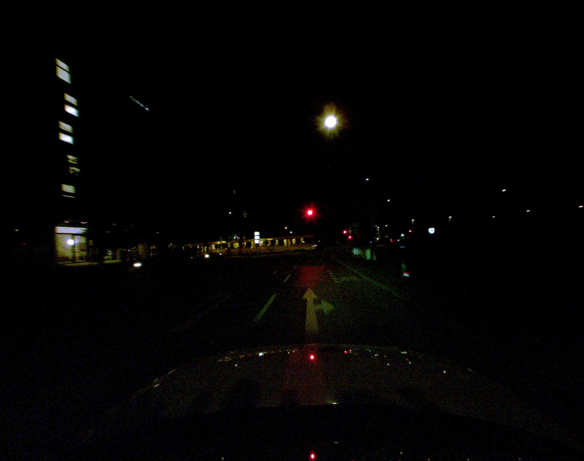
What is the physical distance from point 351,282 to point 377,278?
1.06 metres

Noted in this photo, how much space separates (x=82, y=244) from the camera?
91.5 ft

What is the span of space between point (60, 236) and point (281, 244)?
35.4 meters

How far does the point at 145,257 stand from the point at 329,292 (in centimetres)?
2727

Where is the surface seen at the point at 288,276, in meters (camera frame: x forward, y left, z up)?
(13.01, 0.07, -2.22)

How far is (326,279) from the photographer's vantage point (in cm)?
1134

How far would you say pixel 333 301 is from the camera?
6906 millimetres

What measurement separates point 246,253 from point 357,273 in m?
46.3

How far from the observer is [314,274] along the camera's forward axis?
44.8ft

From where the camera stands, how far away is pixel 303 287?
9.51 meters

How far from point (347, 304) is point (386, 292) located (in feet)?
6.25

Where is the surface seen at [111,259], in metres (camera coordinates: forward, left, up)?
(31.05, 19.57, -3.17)

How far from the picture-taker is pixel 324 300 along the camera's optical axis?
707 cm

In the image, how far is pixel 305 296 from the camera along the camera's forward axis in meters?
7.68

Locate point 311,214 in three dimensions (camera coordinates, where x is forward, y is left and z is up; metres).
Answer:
(37.02, -2.99, 2.19)

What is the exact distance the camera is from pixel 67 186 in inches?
1055

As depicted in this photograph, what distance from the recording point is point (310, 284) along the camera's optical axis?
9.92 metres

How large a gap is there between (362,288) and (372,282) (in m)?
1.31
